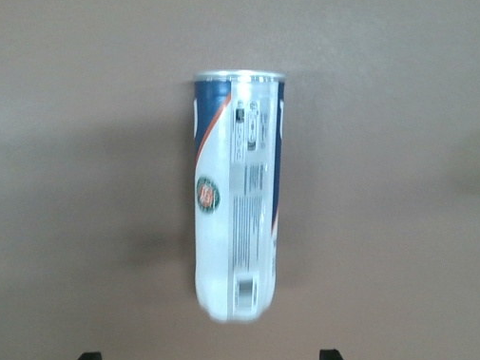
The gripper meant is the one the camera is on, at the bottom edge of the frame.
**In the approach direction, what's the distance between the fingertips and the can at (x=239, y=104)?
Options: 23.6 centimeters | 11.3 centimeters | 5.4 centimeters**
11.3 centimeters

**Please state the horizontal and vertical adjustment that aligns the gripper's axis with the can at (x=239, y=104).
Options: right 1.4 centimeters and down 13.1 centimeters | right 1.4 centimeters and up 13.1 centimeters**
right 1.4 centimeters and up 13.1 centimeters

